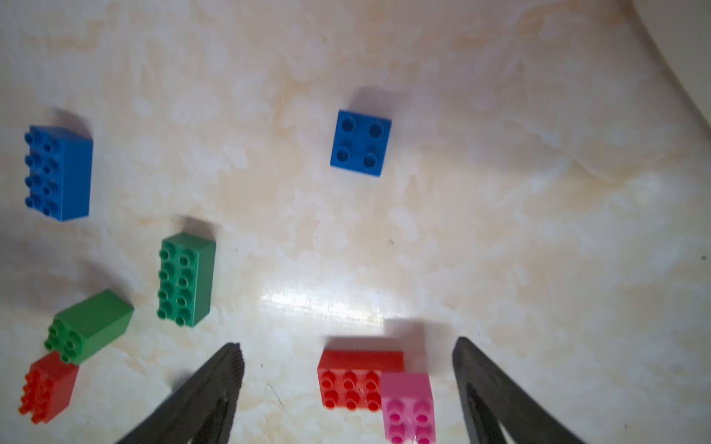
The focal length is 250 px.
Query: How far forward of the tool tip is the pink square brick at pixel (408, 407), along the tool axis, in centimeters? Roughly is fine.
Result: ~3 cm
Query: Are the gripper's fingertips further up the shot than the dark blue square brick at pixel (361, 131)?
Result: Nope
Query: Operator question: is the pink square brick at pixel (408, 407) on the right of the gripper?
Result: Yep
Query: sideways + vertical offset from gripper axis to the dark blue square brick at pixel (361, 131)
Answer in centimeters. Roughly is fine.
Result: Right 1 cm and up 6 cm
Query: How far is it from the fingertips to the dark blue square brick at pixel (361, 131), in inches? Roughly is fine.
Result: ~4 in
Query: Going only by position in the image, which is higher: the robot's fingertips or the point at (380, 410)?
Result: The robot's fingertips
